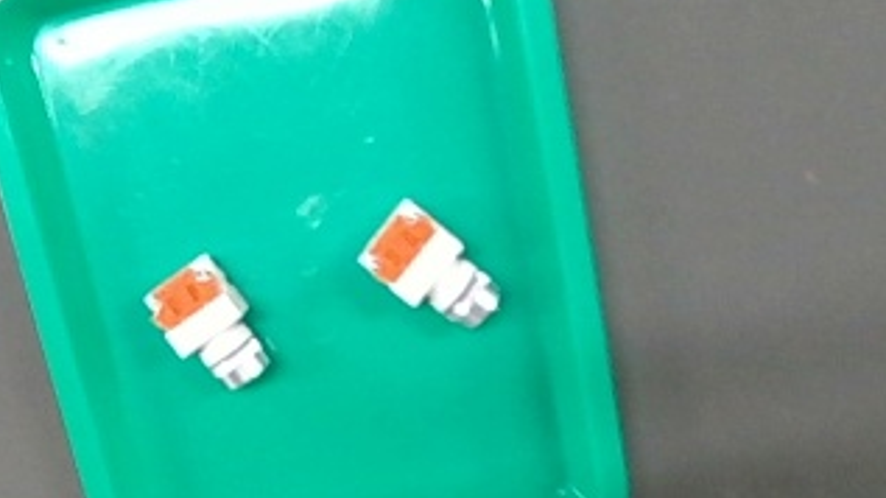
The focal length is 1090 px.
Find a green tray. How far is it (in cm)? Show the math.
Position in the image: (233, 79)
Endpoints: (38, 319), (578, 189)
Size in the image = √((578 − 38)² + (319 − 189)²) = 555 px
Real size ≈ 26.2 cm
Distance from the camera = focal length × real size / size in the image = 1090 × 26.2 / 555 = 51.5 cm
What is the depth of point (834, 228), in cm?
51.6
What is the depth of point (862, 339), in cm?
52.8
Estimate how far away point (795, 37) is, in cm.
49.6
